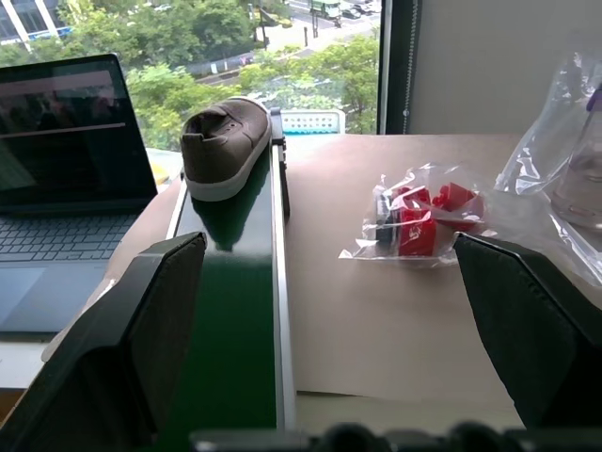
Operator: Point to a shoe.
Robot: [224, 147]
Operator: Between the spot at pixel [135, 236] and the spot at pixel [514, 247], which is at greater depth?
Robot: spot at pixel [135, 236]
